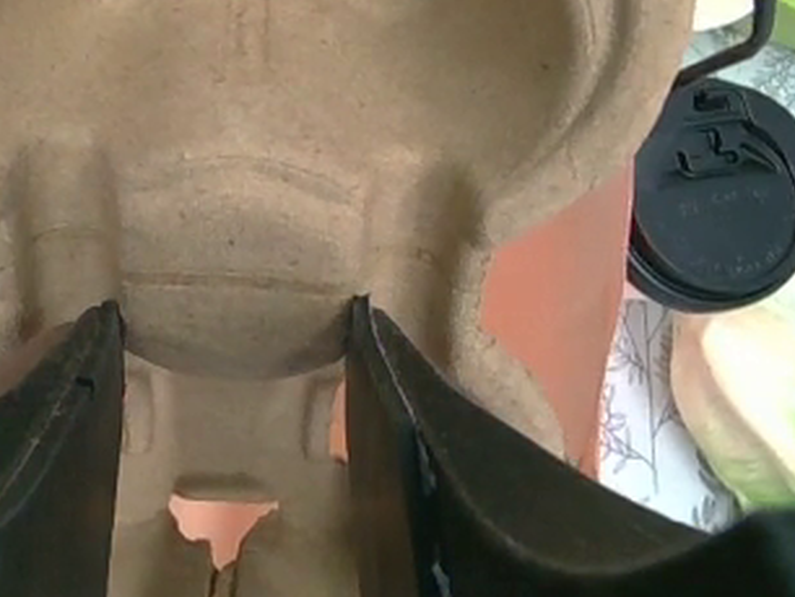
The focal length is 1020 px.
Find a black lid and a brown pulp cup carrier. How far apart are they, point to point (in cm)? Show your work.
Black lid: at (723, 229), depth ≈ 37.3 cm
Brown pulp cup carrier: at (227, 162), depth ≈ 13.5 cm
Difference in the image plane ≈ 17.8 cm
Depth difference = 37.3 - 13.5 = 23.8 cm
Total distance = √(difference in the image plane² + depth difference²) = √(17.8² + 23.8²) = 29.7 cm
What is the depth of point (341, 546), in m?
0.160
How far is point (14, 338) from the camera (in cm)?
14.3
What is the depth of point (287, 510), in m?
0.165
